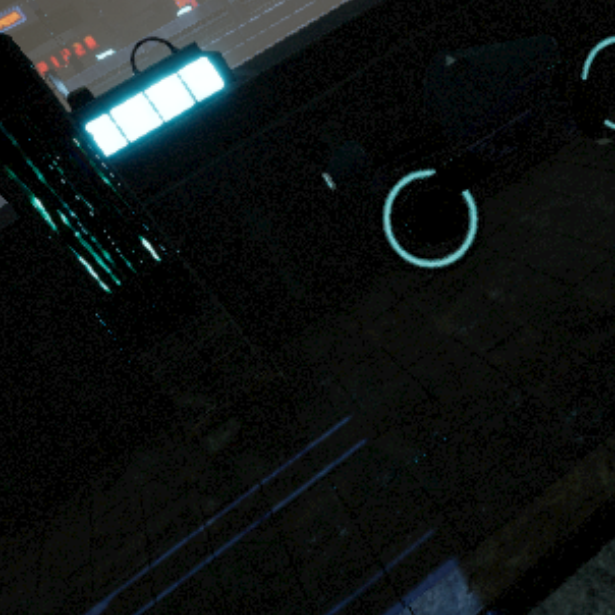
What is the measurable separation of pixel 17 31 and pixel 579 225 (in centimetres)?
5331

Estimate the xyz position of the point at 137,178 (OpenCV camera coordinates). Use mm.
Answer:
(-1239, -995, 5203)

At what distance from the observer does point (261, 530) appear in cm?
415

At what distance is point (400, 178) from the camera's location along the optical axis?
5069 millimetres

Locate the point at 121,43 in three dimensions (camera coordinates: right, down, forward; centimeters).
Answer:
(-1361, -2013, 5180)

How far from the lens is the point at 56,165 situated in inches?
178

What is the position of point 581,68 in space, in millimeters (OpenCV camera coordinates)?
(2348, -2048, 5190)

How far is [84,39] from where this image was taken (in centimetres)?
5291

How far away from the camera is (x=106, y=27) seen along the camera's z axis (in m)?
51.3

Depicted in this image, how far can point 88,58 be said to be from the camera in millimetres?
53793

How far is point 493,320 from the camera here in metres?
4.50

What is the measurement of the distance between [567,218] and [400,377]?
194 cm

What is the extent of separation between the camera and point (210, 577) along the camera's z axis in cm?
408

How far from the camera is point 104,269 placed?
4823mm

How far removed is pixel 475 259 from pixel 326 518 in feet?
8.16

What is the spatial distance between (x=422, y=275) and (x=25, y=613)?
375 cm
